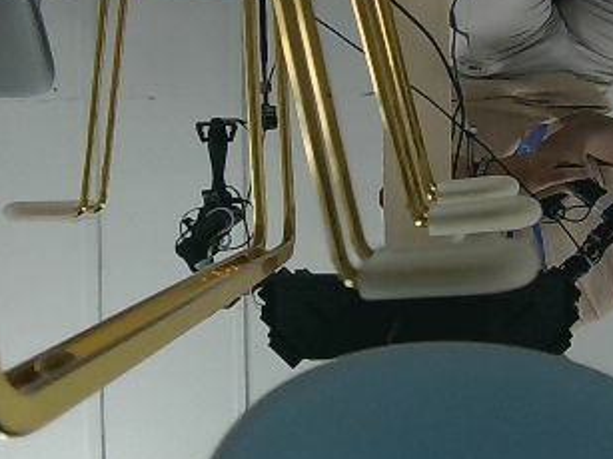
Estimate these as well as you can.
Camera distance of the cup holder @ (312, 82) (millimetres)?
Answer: 146
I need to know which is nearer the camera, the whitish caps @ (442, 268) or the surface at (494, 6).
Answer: whitish caps @ (442, 268)
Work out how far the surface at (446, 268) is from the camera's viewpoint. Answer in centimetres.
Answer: 13.1
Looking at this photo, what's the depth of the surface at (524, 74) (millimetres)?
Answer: 1623
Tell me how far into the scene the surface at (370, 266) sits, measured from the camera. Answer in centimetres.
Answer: 13.4
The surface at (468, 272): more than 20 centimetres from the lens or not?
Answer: No
